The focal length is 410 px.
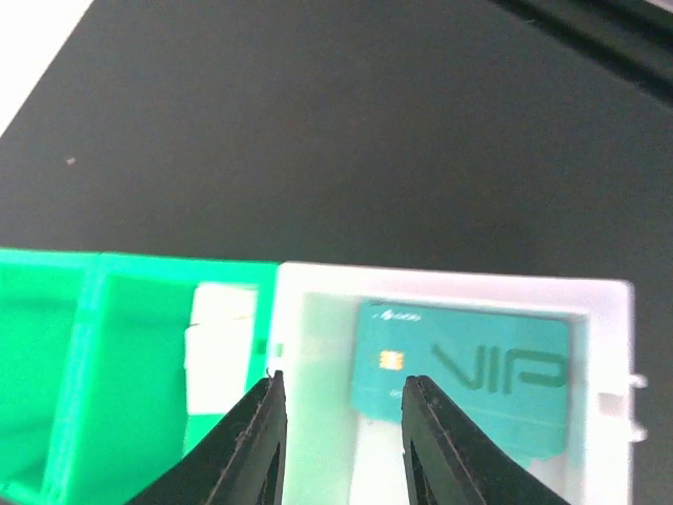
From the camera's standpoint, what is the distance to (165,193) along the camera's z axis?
0.33m

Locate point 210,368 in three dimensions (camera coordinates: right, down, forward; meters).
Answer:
(-0.075, 0.071, 0.254)

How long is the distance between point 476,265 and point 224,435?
6.78 inches

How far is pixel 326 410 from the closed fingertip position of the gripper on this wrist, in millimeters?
102

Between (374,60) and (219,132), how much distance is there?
12.7 cm

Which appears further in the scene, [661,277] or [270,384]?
[661,277]

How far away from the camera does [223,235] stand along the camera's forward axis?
291mm

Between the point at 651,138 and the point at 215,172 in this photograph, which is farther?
the point at 215,172

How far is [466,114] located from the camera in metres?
0.23

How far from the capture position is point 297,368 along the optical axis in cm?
16.4

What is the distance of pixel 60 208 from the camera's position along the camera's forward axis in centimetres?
39.1

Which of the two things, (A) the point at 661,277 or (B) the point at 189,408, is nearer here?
(A) the point at 661,277

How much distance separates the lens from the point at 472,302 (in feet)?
0.44

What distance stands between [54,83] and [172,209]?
0.26 meters

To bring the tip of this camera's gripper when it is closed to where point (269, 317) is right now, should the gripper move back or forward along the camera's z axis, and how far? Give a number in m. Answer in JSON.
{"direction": "forward", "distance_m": 0.072}

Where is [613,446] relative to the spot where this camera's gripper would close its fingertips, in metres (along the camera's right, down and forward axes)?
(0.073, 0.019, 0.015)

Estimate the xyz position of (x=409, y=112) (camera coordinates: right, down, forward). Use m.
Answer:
(0.045, -0.083, 0.242)

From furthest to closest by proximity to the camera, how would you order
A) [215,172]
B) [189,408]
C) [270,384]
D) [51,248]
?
[51,248] > [215,172] > [189,408] > [270,384]

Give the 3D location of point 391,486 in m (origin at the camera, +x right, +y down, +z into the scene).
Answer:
(0.030, 0.118, 0.208)

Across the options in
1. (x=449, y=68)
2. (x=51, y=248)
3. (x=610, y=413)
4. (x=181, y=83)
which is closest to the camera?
(x=610, y=413)

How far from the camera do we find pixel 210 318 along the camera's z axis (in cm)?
26.1

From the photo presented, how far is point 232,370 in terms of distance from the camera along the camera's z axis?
0.25 metres

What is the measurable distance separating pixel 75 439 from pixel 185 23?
1.078ft

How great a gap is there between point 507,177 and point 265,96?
0.586 feet

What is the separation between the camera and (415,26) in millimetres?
250

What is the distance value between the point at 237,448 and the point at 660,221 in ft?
0.66

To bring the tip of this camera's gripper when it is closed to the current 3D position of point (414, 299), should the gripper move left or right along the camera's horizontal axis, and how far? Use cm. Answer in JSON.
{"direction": "right", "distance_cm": 2.6}
